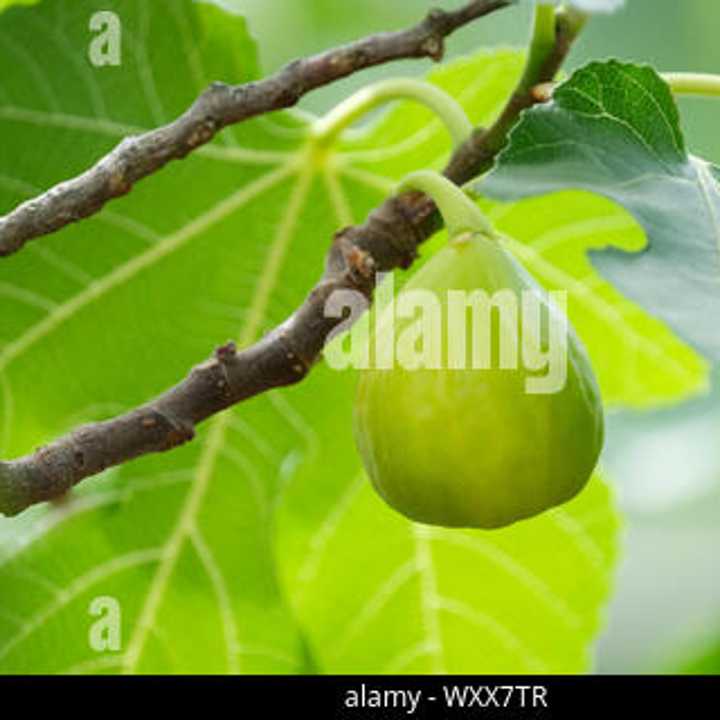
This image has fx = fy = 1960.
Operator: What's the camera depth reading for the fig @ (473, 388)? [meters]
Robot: It's about 0.318 m away.
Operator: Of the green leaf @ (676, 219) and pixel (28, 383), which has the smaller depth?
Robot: The green leaf @ (676, 219) is closer.
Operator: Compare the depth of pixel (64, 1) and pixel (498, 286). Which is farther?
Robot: It would be pixel (64, 1).
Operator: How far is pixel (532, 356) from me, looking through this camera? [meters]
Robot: 0.323 m, roughly.
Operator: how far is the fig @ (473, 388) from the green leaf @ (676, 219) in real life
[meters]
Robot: Roughly 0.043 m in a straight line.
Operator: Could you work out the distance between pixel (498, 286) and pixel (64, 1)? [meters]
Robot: 0.152 m
